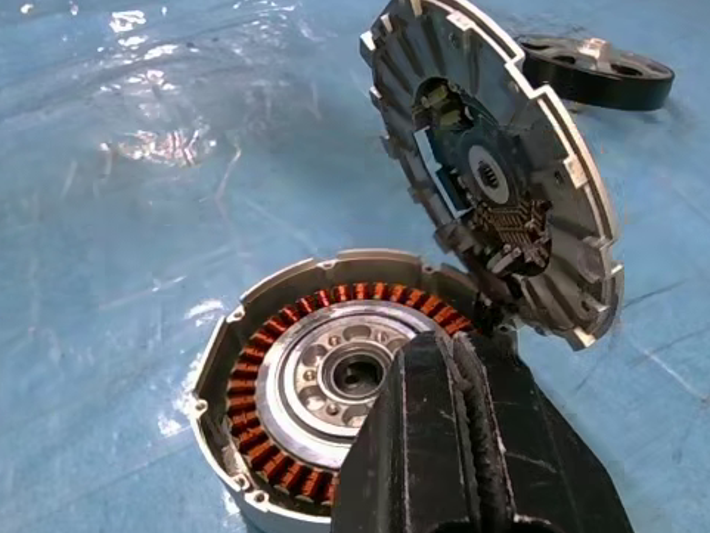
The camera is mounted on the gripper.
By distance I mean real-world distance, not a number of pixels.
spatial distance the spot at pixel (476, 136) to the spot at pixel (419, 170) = 4.1 cm
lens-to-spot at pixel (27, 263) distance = 26.6 cm
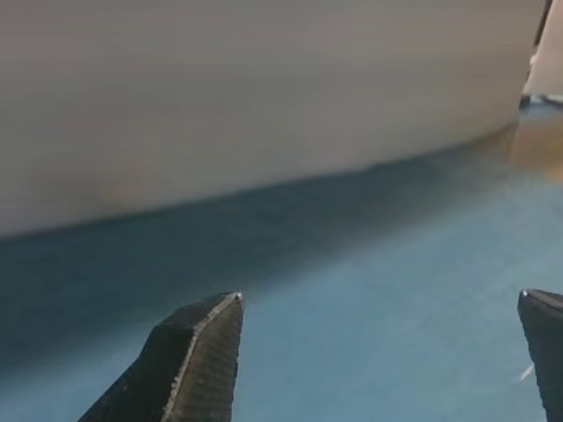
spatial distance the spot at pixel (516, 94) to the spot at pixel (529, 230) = 39.3 cm
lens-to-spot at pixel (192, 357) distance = 7.7 cm
